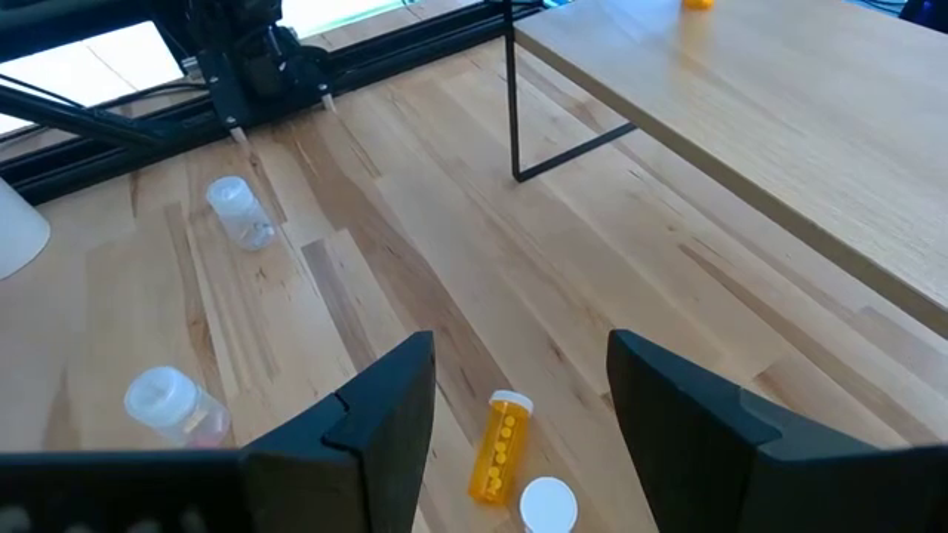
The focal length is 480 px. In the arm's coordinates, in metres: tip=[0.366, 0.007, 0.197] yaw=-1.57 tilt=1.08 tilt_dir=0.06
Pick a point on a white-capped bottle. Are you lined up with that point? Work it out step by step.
White-capped bottle: at (548, 508)
Where the gripper would land if lowered straight down: (543, 519)
Gap right in the image ≈ 0.003 m
Gap up in the image ≈ 0.004 m
Image right, in the arm's axes = (cos(yaw), sin(yaw)) = (cos(-1.57), sin(-1.57)) = (0.001, -1.000)
Image up, in the arm's axes = (-sin(yaw), cos(yaw)) = (1.000, 0.001)
Move = gap right × image right + gap up × image up = 0.003 × (0.001, -1.000) + 0.004 × (1.000, 0.001) = (0.004, -0.003) m
Goal = tip + move = (0.366, 0.007) + (0.004, -0.003) = (0.370, 0.004) m
Length of the move = √(0.004² + (-0.003)²) = 0.005 m
Lined up (within 0.02 m)? 0.005 < 0.02, so yes
